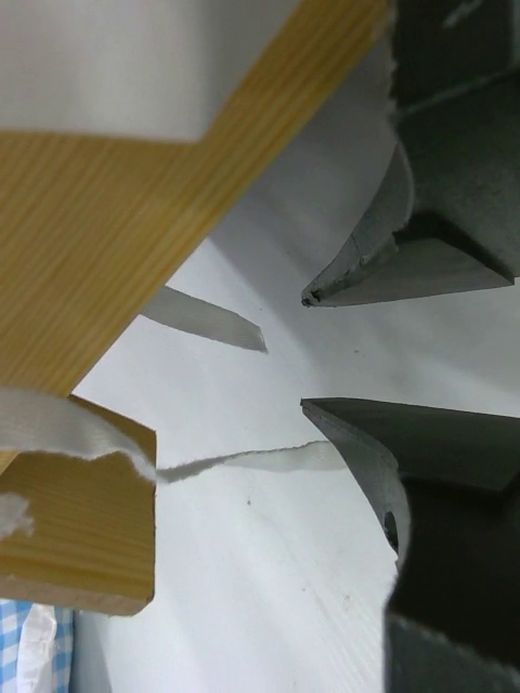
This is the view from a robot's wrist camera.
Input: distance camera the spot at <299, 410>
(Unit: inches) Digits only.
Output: 10.0
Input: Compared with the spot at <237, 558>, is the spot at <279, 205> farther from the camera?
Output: Yes
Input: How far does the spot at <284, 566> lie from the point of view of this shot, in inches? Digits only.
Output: 9.4
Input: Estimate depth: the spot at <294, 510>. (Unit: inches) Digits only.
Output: 9.5
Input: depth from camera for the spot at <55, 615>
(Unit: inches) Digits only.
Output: 12.0
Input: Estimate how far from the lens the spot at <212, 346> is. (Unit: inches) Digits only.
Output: 12.3
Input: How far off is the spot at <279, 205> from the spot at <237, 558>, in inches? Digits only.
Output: 9.3
